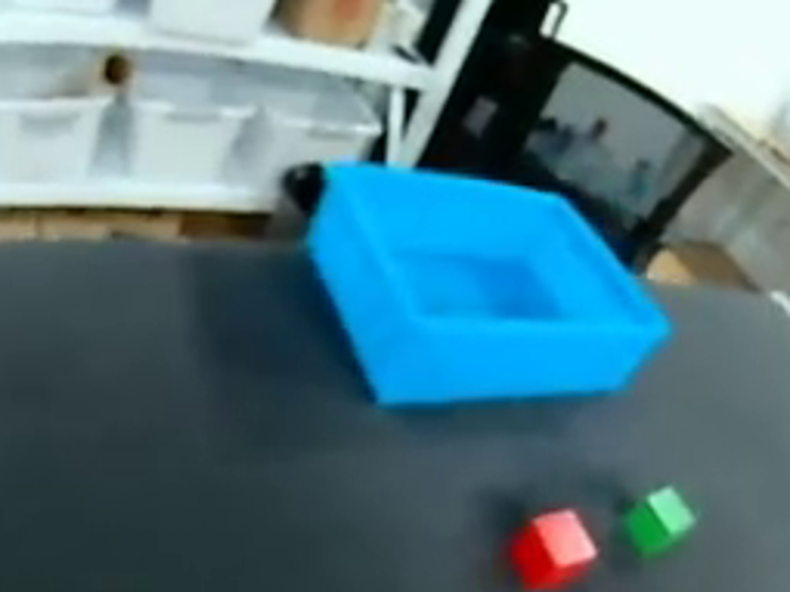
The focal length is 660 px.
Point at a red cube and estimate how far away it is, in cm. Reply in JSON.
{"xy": [553, 547], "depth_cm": 32.7}
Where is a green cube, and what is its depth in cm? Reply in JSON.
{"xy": [664, 519], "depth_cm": 37.3}
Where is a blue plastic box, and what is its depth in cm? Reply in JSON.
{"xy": [469, 286], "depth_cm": 51.7}
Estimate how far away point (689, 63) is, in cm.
220.9
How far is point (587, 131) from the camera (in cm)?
117.5
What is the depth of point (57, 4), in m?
1.05
